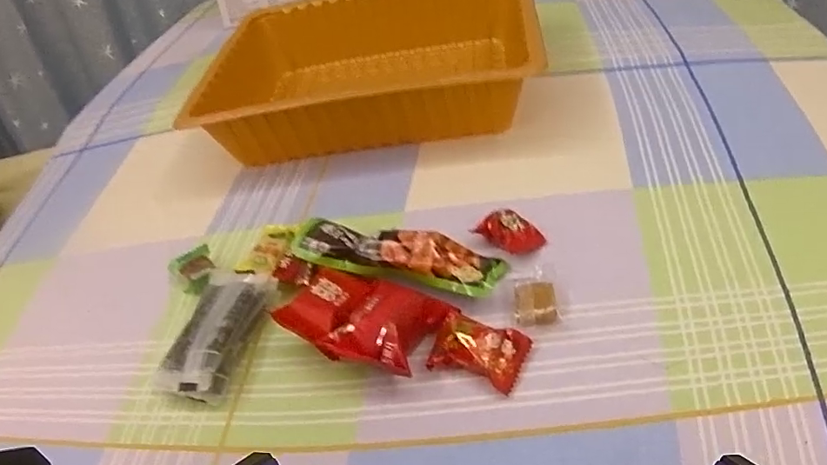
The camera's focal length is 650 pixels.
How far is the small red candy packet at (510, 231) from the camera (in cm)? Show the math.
True span ≈ 3.5 cm
Edge pixels: (486, 216), (537, 249)
Span in the image = sqrt((537 - 486)^2 + (249 - 216)^2) = 61 px
Depth = focal length * true span / span in the image = 650 * 3.5 / 61 = 37.3 cm
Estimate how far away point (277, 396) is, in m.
0.322
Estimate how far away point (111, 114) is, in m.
0.617
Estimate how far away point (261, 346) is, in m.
0.347
